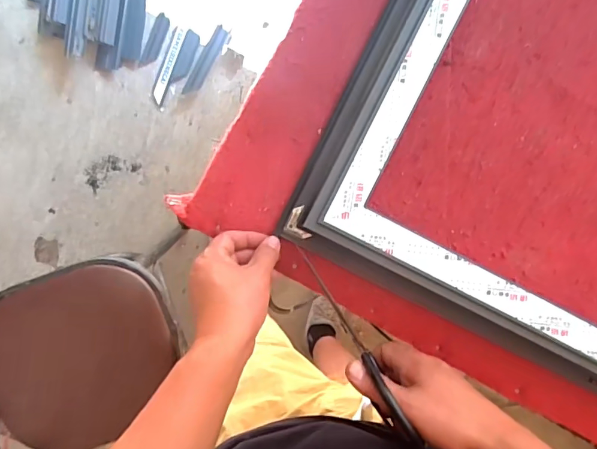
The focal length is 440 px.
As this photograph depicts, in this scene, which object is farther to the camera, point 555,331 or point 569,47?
point 569,47

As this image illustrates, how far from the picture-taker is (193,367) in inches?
15.11

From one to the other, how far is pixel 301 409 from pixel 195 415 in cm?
21.4

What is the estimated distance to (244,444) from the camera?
0.503m

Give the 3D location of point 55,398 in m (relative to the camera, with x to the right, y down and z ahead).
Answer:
(-0.504, 0.360, 0.917)

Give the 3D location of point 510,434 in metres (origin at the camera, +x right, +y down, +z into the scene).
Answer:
(0.177, 0.175, 0.369)

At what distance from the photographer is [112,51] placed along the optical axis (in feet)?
4.240

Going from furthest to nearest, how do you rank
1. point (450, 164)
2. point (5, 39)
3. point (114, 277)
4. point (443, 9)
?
point (5, 39), point (114, 277), point (450, 164), point (443, 9)

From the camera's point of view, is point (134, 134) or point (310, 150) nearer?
point (310, 150)

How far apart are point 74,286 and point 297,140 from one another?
2.108 feet

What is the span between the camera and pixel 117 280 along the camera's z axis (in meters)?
0.903

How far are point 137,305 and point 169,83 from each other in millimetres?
726

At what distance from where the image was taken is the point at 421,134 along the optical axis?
531 mm

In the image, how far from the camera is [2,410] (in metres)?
0.926

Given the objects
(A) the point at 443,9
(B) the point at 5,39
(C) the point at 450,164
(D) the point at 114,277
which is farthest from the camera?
(B) the point at 5,39

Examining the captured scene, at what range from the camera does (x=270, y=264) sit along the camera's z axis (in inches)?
18.58

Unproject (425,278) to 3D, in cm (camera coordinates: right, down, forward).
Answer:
(13.7, 5.8, 47.7)

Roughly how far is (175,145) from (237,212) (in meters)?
0.904

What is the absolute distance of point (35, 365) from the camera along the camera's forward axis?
0.929 meters

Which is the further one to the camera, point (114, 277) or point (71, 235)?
point (71, 235)

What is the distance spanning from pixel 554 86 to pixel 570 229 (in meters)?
0.175

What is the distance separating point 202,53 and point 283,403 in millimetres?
1088

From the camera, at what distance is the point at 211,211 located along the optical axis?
0.522 metres
